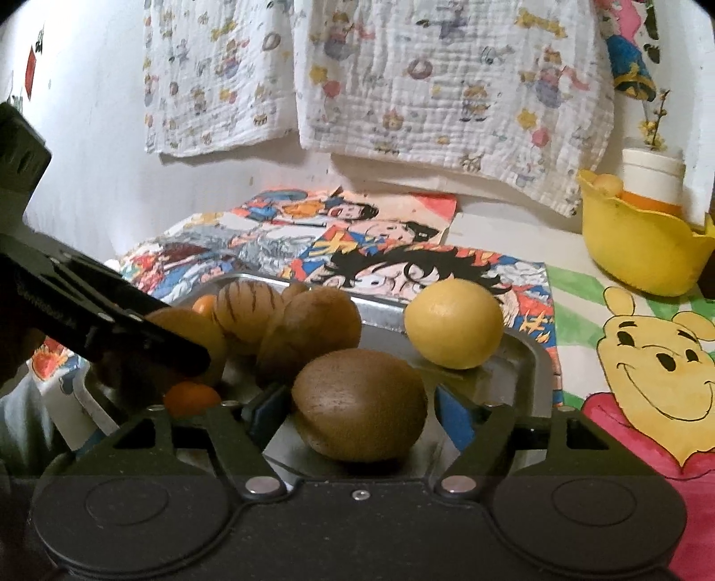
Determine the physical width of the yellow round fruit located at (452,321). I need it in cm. 5.8 cm.
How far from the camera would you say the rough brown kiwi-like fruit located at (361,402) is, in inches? 4.8 in.
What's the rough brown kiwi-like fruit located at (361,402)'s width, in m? 0.054 m.
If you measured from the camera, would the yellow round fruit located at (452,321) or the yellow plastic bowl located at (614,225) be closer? The yellow round fruit.
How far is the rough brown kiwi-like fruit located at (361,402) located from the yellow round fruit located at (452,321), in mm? 86 mm.
